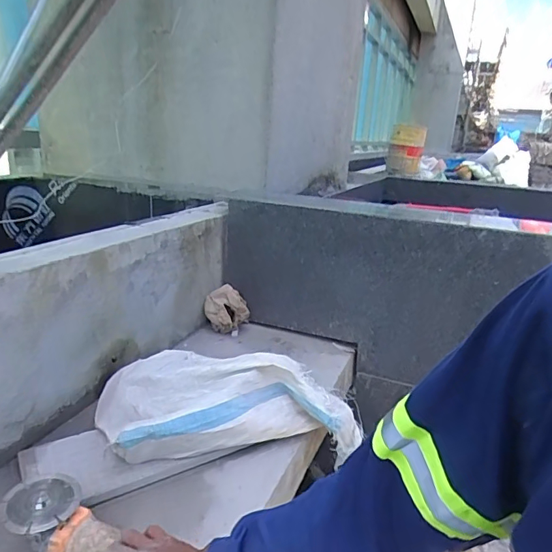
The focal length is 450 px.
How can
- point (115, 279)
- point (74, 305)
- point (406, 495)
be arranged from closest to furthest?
point (406, 495) → point (74, 305) → point (115, 279)

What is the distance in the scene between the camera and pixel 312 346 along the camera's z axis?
1.40 m

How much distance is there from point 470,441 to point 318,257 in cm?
109.1

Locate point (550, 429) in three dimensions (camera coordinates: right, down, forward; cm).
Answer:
(14.1, 7.8, 23.3)

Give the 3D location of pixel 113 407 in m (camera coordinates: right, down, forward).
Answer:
(-0.332, 0.270, 0.932)

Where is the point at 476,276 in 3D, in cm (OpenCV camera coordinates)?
(54.1, 0.1, 122.6)

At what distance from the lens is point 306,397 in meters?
0.97

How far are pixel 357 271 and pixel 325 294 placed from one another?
123mm

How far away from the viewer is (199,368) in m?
0.97

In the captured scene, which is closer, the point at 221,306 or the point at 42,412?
the point at 42,412

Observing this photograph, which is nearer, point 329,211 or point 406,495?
point 406,495

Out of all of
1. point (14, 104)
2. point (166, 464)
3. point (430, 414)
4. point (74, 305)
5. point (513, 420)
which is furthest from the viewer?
point (74, 305)

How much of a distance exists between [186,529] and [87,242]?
624 mm

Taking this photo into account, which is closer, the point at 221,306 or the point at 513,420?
the point at 513,420

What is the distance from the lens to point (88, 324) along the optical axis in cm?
100.7

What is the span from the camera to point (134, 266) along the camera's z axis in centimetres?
111.1

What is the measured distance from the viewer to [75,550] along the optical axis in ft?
2.07

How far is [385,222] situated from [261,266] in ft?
1.35

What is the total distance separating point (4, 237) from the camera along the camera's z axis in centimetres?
194.6

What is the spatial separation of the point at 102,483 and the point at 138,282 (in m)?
0.49

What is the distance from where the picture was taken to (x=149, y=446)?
2.664ft

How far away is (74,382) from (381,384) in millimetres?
874

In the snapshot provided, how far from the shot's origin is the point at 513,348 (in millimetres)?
258
